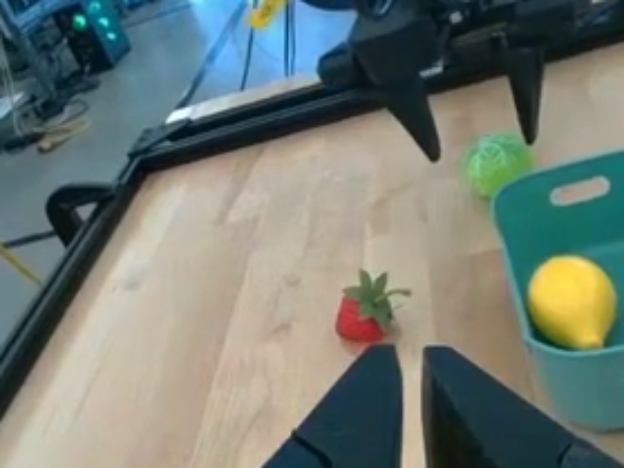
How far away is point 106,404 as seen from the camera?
469mm

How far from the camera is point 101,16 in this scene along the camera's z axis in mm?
4723

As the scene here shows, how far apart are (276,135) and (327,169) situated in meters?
0.12

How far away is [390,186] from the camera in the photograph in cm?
57.6

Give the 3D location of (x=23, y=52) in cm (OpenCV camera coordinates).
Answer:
(-156.1, -98.0, 403.7)

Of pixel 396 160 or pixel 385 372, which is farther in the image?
pixel 396 160

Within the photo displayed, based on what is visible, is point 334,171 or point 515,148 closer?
point 515,148

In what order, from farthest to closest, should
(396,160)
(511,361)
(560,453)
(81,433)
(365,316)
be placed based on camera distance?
1. (396,160)
2. (81,433)
3. (365,316)
4. (511,361)
5. (560,453)

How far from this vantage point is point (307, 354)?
0.44 m

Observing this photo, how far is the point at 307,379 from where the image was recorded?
0.42 m

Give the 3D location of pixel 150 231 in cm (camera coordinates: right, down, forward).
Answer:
(-14.4, -0.1, 66.1)

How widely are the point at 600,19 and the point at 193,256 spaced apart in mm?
422

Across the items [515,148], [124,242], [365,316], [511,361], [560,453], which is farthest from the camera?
[124,242]

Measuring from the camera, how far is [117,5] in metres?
5.14

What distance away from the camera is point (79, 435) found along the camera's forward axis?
0.45m

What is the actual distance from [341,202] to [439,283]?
0.508 ft

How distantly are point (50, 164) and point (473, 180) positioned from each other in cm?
338.3

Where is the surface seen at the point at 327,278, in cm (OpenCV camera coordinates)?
(1.1, 3.1, 49.9)

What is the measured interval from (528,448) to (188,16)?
214.77 inches

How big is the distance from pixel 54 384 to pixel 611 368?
0.38 meters

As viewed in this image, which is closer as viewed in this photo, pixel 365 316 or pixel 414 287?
pixel 365 316

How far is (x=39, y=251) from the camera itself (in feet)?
9.09

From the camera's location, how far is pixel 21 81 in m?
4.20
